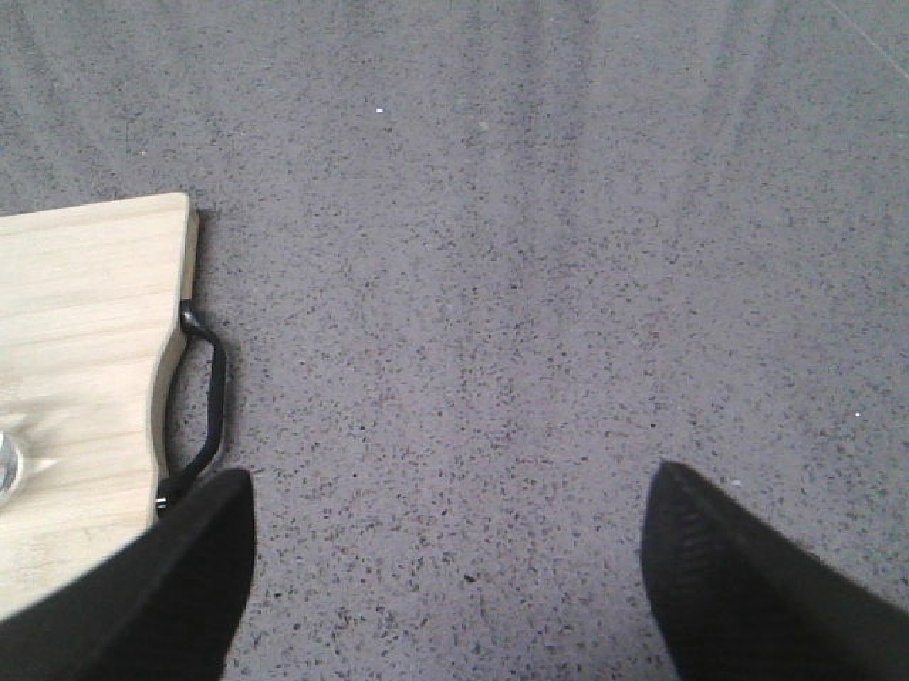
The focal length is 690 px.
Could you say whether the pale wooden board at 95,277 or the black strap handle at 172,488 is closer to the end effector tips?
A) the pale wooden board
B) the black strap handle
B

